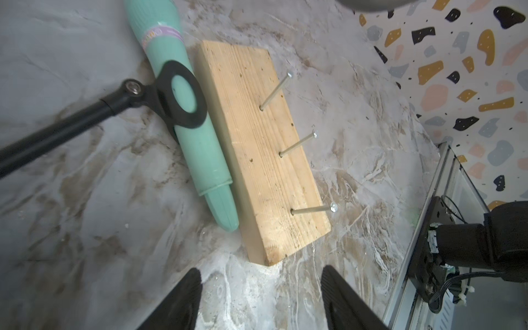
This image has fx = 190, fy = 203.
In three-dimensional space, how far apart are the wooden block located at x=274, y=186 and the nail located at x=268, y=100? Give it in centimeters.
roughly 8.0 centimeters
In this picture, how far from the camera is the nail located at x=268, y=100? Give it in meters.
0.183 meters, roughly.
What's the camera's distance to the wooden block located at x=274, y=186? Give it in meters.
Close to 0.171 meters.
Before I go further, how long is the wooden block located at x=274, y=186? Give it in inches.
I'd guess 7.9 inches.
